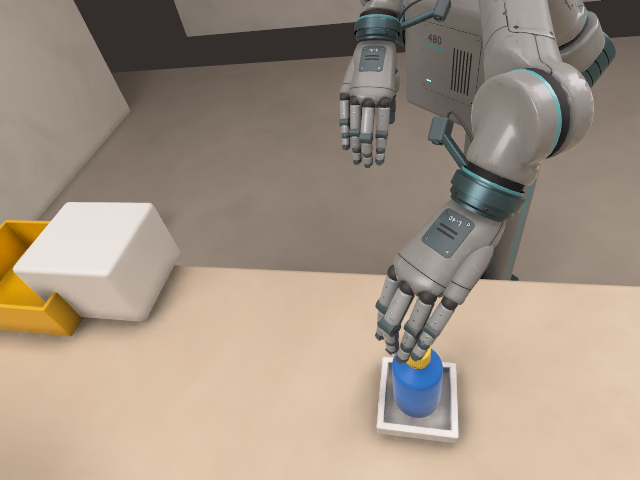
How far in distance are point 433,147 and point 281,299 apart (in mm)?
1806

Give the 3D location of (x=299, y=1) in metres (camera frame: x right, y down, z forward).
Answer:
(-0.173, -2.018, 3.674)

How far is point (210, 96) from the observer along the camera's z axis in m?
3.172

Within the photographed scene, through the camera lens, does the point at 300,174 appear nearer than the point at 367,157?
No

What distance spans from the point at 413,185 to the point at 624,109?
4.127ft

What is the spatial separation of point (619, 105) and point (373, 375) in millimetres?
2478

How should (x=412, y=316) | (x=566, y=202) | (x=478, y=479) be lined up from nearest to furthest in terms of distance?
(x=412, y=316)
(x=478, y=479)
(x=566, y=202)

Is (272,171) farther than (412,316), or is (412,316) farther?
(272,171)

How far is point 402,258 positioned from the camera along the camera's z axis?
0.412 metres

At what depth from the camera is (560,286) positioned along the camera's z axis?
2.427 feet

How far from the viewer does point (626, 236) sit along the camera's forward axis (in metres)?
1.768

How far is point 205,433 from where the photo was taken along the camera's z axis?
65.8 centimetres

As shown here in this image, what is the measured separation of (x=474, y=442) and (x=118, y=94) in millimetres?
3249

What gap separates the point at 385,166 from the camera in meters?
2.312

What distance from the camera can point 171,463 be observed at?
0.635 m

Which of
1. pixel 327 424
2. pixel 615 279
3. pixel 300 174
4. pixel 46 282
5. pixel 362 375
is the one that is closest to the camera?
pixel 327 424

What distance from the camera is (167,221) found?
227.1 centimetres

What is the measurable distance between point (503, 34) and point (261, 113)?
8.701 feet

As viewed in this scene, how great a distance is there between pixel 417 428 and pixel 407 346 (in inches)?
9.06

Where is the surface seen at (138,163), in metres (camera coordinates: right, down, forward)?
(-1.128, -0.475, 2.698)

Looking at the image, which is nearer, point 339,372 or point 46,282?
point 339,372

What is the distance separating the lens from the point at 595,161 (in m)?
2.096

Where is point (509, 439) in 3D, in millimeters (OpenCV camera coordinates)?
(257, 271, 590)
